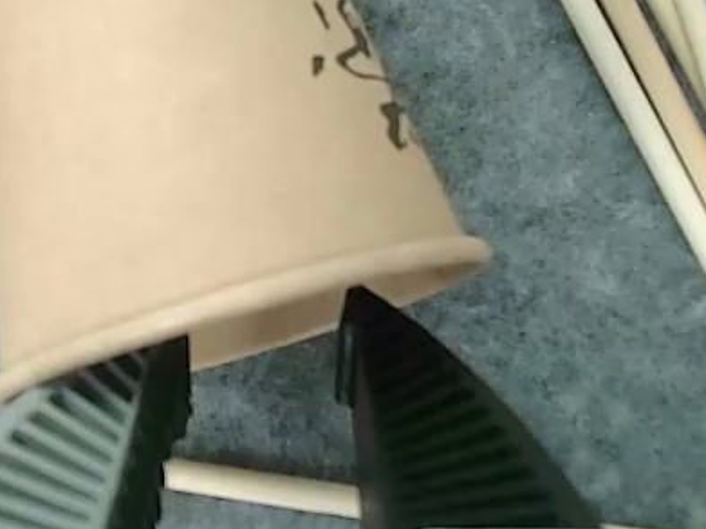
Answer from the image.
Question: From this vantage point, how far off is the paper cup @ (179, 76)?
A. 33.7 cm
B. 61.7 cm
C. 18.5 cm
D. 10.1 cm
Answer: D.

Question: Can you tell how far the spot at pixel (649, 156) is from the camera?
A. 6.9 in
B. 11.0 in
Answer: A.

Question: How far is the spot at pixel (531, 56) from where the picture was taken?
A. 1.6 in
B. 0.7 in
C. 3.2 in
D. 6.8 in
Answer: D.

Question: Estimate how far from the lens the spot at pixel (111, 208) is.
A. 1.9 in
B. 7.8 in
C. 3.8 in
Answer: C.

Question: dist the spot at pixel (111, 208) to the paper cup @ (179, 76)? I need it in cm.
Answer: 1.9 cm

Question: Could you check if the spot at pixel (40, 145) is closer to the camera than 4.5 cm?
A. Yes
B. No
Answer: B.

